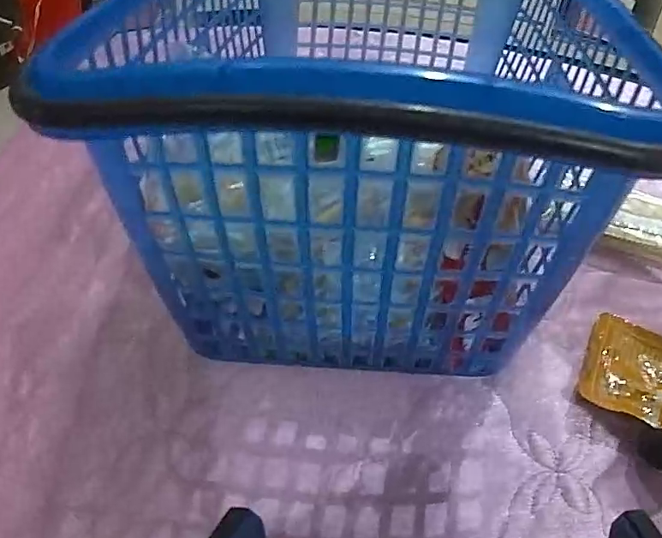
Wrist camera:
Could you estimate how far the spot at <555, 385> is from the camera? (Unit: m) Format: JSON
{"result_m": 0.197}
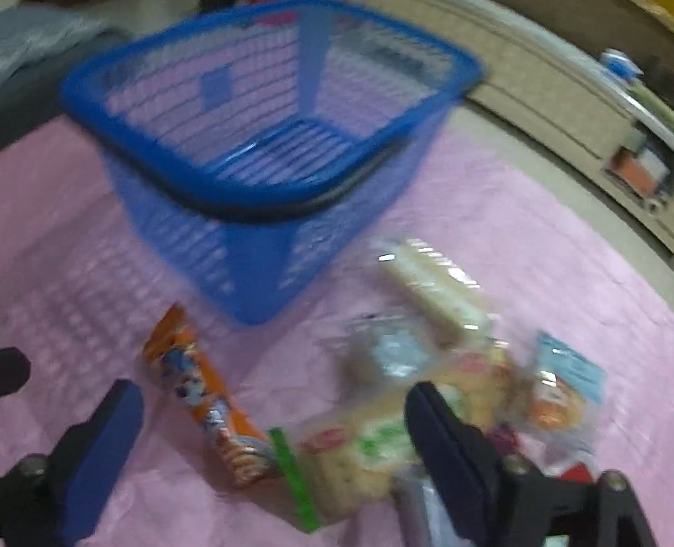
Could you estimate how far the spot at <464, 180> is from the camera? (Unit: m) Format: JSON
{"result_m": 0.338}
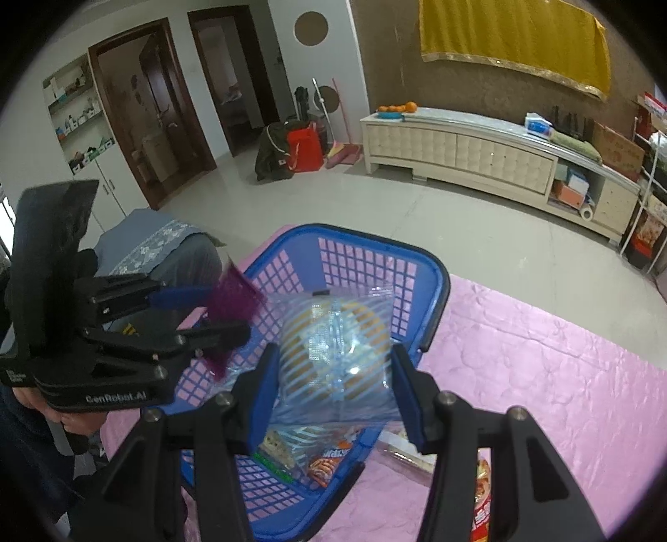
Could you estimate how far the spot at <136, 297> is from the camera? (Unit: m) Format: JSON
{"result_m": 0.134}
